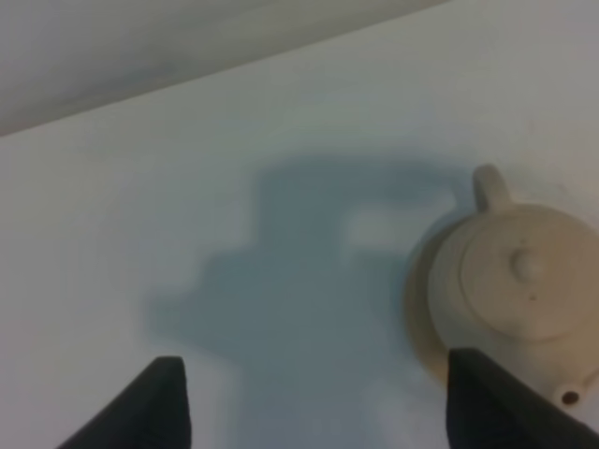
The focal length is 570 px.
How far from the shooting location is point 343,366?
331mm

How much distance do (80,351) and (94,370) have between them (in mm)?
17

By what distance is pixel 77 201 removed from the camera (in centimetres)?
40.3

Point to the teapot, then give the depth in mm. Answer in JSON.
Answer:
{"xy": [524, 281], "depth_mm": 256}

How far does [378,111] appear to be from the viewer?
0.392 m

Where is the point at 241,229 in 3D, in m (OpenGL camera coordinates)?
(-0.041, -0.001, -0.374)

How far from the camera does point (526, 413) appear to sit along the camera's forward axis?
91mm

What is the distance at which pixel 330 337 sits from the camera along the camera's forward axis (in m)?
0.339

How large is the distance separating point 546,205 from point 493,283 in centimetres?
11.1

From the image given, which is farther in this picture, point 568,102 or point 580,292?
point 568,102

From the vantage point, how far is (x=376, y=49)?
410 mm

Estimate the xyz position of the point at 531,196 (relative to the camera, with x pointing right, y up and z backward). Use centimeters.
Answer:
(13.9, 1.9, -35.1)

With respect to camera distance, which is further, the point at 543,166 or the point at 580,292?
the point at 543,166

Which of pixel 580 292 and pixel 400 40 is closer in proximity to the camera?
pixel 580 292

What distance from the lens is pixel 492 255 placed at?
26.7cm

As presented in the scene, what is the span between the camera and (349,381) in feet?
1.076

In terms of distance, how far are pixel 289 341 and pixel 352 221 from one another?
0.283 ft

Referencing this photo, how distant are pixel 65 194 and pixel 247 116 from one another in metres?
0.141
